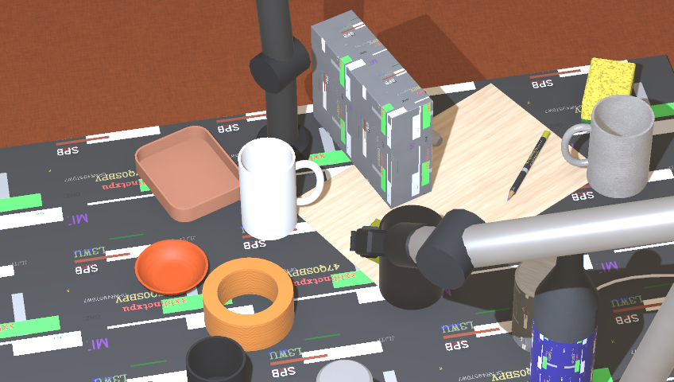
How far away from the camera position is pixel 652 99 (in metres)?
3.345

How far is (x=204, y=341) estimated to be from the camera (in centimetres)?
295.8

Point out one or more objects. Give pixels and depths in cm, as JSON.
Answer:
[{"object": "bowl", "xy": [171, 267], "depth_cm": 313.7}, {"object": "sponge", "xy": [606, 83], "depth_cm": 331.3}]

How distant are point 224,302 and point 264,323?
100 millimetres

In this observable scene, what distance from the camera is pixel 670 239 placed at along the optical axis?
2.506m

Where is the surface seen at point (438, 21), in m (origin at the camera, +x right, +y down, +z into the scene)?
(0.179, -0.301, 4.356)

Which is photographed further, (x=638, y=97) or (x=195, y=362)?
(x=638, y=97)

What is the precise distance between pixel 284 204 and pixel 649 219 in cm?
74.1

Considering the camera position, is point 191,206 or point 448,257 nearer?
point 448,257

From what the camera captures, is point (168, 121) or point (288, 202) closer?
point (288, 202)

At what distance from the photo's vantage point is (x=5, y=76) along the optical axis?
4.272m

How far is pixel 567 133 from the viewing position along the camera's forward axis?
3181mm

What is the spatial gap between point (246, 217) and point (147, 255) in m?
0.137

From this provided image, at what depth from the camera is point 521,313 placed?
9.818 ft

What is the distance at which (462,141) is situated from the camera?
3293mm

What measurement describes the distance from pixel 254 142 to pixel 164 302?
0.234m

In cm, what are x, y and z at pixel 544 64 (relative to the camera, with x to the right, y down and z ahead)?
(36.0, -21.9, 427.3)

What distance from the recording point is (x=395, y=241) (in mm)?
2700
